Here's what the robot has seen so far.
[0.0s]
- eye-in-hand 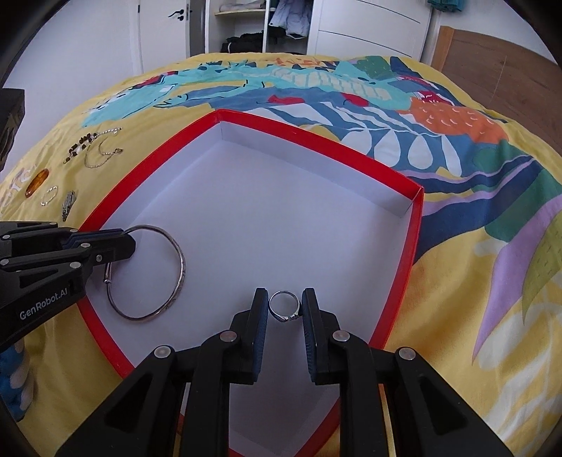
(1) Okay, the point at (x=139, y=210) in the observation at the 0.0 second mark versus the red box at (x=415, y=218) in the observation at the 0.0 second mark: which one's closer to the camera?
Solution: the red box at (x=415, y=218) in the observation at the 0.0 second mark
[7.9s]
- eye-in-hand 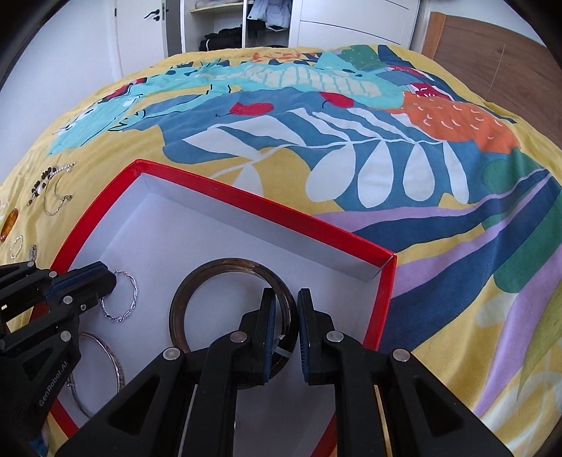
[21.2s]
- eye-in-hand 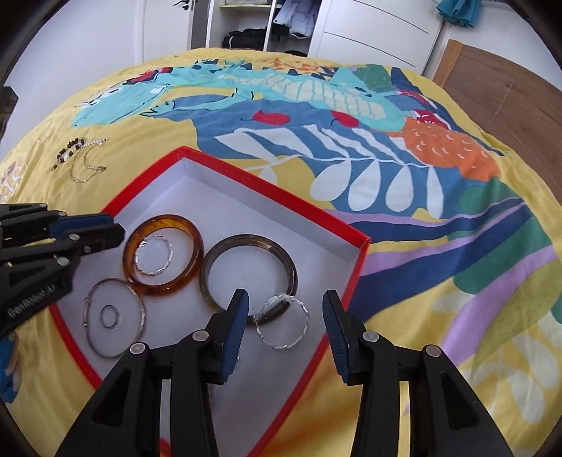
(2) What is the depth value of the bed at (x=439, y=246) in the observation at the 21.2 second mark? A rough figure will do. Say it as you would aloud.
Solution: nineteen centimetres
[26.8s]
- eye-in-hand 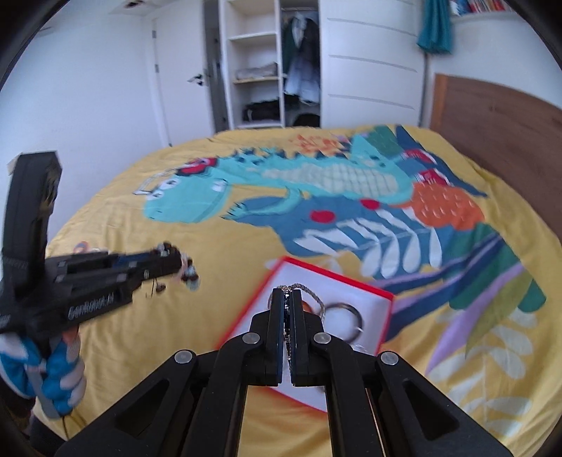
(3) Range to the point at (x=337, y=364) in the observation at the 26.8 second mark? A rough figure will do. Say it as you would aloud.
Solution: six centimetres
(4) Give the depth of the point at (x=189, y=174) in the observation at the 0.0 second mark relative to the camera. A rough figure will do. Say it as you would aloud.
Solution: eighteen centimetres
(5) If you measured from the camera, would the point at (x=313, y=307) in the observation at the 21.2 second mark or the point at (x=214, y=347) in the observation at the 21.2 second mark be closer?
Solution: the point at (x=214, y=347) in the observation at the 21.2 second mark
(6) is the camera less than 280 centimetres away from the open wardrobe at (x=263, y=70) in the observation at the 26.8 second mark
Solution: yes
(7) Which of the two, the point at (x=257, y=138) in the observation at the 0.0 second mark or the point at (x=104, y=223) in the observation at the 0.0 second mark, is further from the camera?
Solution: the point at (x=257, y=138) in the observation at the 0.0 second mark
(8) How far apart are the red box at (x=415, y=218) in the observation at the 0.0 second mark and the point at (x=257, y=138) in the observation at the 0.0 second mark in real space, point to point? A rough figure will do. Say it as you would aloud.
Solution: fifteen centimetres
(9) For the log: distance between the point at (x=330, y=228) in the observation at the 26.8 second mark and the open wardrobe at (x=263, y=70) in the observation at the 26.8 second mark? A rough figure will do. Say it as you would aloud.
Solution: one hundred forty-eight centimetres
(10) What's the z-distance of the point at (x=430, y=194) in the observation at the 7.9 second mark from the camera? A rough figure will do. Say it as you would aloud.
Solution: seventeen centimetres
